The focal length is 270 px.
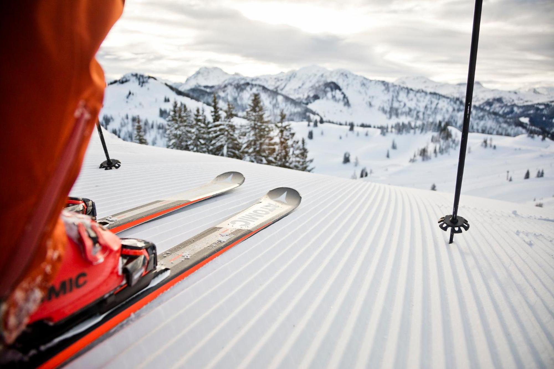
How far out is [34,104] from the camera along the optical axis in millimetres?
690

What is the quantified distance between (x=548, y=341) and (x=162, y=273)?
81.9 inches

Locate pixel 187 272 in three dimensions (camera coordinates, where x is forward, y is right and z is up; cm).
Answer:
(171, -56, -55)

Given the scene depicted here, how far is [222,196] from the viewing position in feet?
11.6

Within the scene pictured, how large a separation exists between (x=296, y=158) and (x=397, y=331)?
2321cm

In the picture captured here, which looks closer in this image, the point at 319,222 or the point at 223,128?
the point at 319,222

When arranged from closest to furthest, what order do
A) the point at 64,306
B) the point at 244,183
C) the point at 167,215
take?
the point at 64,306
the point at 167,215
the point at 244,183

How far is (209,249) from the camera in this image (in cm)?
200

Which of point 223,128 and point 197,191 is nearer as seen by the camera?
point 197,191

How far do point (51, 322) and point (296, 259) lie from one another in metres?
1.44

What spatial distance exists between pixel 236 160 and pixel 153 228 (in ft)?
17.2

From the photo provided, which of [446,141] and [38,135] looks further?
[446,141]

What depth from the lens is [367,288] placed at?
5.78 ft

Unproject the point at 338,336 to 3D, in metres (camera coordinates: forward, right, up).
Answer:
(1.37, 0.31, -0.76)

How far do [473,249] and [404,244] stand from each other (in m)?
0.58

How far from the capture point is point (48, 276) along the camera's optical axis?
793 millimetres

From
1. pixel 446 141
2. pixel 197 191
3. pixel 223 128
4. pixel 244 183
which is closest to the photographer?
pixel 197 191

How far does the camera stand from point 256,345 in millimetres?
1277

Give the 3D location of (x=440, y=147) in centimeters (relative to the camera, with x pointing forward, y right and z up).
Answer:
(7719, 4607, 1047)

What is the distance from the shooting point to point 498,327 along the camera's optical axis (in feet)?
4.89

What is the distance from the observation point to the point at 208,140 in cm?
2502

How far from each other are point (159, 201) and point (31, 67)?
252cm

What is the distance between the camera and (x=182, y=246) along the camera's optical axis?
2.01 metres
